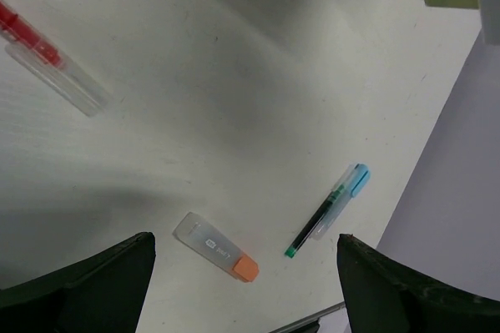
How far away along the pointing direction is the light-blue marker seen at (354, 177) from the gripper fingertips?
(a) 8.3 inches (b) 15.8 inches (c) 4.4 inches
(a)
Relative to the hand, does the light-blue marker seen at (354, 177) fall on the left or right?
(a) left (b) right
(b)
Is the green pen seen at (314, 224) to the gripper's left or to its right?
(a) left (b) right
(b)
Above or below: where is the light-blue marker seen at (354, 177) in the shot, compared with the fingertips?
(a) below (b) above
(b)
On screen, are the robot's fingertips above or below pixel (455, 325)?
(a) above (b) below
(a)
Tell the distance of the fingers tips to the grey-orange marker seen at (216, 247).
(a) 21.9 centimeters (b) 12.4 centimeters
(b)
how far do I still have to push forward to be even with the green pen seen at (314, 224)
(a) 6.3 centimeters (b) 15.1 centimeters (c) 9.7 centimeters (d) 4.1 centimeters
(b)
